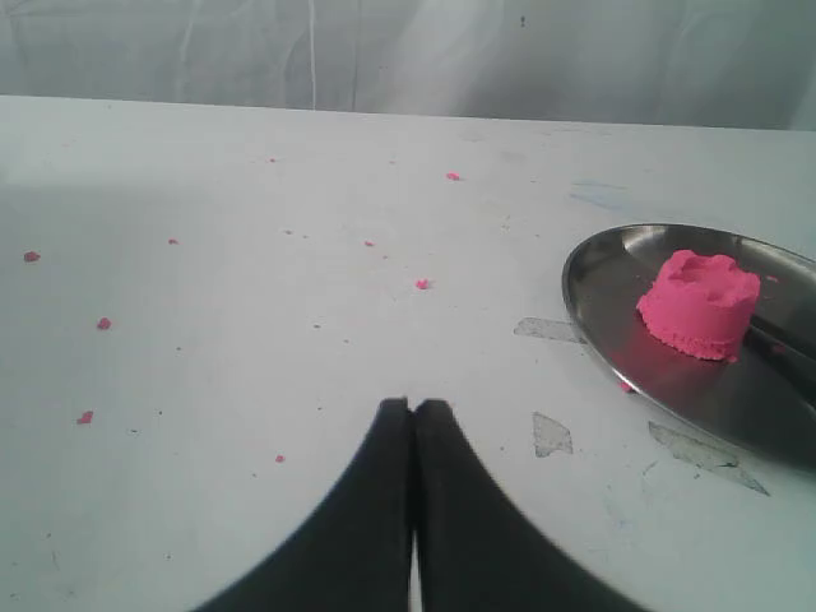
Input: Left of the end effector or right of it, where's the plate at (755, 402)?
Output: right
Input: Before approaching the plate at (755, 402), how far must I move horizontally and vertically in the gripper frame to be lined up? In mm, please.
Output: right 209 mm; down 133 mm
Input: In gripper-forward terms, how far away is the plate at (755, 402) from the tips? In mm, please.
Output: approx. 231 mm
